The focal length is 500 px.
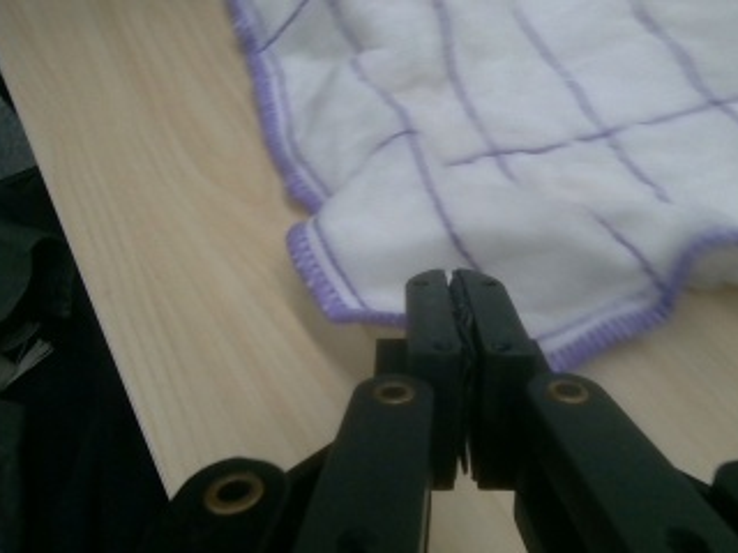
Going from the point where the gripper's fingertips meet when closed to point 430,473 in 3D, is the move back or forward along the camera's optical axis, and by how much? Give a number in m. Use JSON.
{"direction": "back", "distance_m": 0.052}

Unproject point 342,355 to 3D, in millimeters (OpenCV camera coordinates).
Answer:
(-7, 23, 147)

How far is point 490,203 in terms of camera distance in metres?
0.140

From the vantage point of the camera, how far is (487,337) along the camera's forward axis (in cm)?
7.9

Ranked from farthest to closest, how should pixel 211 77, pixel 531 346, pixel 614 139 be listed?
pixel 211 77 → pixel 614 139 → pixel 531 346

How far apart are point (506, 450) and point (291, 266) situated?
4.02 inches

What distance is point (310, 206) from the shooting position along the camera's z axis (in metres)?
0.170

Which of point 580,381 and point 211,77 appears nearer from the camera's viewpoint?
point 580,381

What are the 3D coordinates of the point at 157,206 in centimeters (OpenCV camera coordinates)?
(-7.2, -2.4, 17.8)

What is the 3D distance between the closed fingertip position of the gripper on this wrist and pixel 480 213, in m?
0.038

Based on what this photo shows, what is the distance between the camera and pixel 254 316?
0.510 ft

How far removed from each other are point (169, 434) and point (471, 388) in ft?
0.320

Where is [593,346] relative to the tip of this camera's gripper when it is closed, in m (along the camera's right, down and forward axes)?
(0.045, 0.013, 0.021)

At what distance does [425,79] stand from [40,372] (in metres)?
0.240

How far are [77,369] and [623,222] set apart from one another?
26.0 cm

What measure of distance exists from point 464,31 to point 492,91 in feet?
0.107

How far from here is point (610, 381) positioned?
135 mm

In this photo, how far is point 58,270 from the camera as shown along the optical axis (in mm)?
277

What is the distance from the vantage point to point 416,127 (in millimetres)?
175

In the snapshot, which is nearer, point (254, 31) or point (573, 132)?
point (573, 132)

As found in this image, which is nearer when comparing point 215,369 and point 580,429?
point 580,429

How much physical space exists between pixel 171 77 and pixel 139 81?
13 millimetres

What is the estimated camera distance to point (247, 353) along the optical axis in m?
0.150

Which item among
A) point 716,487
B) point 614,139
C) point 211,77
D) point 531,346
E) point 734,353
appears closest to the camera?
point 716,487

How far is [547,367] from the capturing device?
0.076 m

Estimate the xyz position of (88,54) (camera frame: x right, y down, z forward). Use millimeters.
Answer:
(-116, -93, 216)

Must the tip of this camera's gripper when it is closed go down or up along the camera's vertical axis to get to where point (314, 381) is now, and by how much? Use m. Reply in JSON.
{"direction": "down", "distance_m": 0.023}
